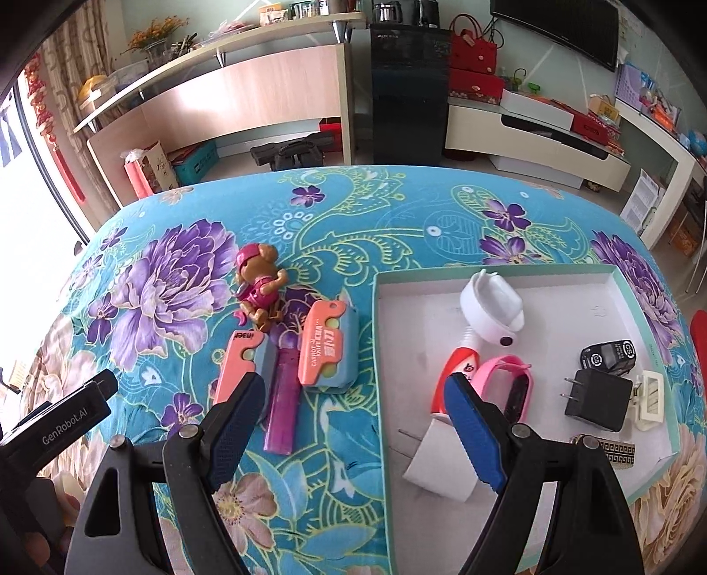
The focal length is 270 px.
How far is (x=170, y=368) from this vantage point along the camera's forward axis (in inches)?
7.80

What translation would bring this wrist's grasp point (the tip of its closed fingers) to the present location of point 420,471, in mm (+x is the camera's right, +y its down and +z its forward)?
(37, 56, -2)

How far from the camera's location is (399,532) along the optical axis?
0.406ft

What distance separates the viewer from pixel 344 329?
0.198 metres

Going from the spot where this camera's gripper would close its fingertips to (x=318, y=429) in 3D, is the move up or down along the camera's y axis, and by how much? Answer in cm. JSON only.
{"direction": "down", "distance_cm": 4.9}

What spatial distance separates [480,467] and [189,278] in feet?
0.990

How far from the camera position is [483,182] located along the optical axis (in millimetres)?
318

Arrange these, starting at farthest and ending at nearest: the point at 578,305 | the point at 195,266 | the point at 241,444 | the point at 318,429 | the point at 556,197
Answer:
the point at 556,197 → the point at 195,266 → the point at 578,305 → the point at 318,429 → the point at 241,444

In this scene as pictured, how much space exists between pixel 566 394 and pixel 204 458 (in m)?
0.240

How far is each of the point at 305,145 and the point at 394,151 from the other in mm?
437

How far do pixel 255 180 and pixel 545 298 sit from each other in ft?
1.321

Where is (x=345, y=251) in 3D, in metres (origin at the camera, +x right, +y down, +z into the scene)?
(-0.006, -0.051, 0.261)

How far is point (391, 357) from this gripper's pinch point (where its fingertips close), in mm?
73

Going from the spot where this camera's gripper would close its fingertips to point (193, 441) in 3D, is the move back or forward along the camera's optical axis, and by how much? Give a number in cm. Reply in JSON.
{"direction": "back", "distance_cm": 6.6}

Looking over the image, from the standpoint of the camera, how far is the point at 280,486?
5.78 inches

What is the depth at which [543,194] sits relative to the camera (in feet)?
0.995

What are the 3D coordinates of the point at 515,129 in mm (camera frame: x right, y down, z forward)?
(764, -817, 902)

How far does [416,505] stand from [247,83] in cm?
152.7

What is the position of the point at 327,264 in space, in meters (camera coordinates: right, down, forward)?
(-0.023, -0.038, 0.255)

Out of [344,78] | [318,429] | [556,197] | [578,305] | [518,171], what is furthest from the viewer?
[518,171]

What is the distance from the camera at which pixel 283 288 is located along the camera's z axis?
24.3 centimetres

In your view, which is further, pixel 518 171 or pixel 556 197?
pixel 518 171

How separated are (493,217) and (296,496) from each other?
1.099ft

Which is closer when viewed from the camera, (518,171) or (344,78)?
(344,78)

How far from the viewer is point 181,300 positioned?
0.242 metres

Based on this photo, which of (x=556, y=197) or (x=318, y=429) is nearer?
(x=318, y=429)

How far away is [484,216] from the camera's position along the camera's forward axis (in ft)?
0.917
